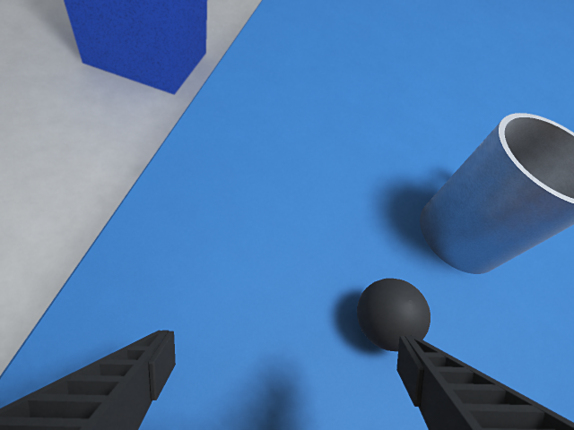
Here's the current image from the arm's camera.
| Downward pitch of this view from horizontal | 54° |
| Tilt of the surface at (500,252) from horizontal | 89° |
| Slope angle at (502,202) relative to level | 89° |
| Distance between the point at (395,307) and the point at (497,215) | 92 millimeters |
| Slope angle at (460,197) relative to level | 89° |
